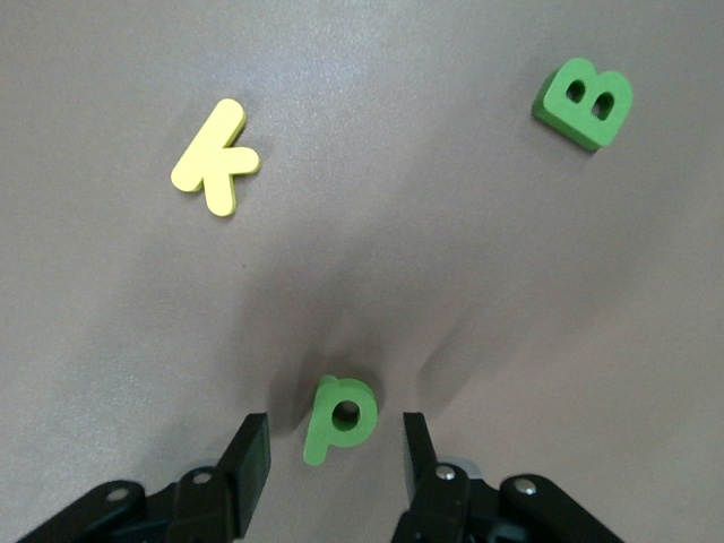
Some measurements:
point (194, 431) distance from viewpoint (centimeters)	16.0
point (390, 377) distance from viewpoint (centimeters)	16.7
point (72, 43) distance from viewpoint (centimeters)	13.8
point (171, 253) distance from viewpoint (centimeters)	15.0
point (536, 212) distance from viewpoint (centimeters)	16.5
